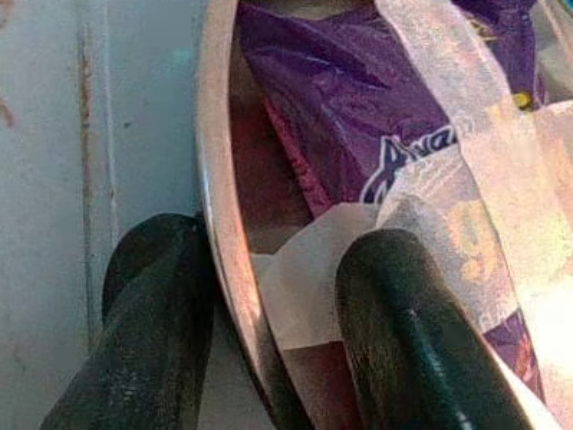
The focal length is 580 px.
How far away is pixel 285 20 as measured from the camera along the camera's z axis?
0.118m

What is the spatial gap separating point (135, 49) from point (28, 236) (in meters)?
0.042

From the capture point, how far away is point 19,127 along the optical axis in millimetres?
95

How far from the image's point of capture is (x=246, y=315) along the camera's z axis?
0.297 feet

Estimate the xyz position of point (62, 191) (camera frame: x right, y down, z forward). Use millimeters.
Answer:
(-38, -4, 97)

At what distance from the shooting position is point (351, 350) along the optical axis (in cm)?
9.3

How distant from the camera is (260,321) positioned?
0.302 feet

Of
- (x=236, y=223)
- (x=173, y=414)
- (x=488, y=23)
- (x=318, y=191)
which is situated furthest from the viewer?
(x=488, y=23)

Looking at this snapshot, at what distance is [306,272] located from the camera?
0.116 metres

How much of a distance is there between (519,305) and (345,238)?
0.054 meters

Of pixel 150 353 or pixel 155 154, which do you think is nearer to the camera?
pixel 150 353

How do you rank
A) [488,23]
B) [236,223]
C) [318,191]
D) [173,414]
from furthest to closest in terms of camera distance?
[488,23] > [318,191] > [236,223] > [173,414]

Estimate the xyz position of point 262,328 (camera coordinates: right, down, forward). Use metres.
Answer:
(-0.004, 0.018, 0.090)

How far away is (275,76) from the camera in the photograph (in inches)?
4.31

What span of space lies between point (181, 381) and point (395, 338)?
26 millimetres

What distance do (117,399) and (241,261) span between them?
0.115 feet

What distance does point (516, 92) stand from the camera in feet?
0.555

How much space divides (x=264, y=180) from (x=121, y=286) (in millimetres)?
38

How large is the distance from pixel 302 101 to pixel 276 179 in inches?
0.65

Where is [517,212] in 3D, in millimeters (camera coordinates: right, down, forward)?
(57, 0, 150)

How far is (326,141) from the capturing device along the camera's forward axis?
0.115m

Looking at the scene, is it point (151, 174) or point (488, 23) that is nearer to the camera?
point (151, 174)

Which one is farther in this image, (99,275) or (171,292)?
(99,275)
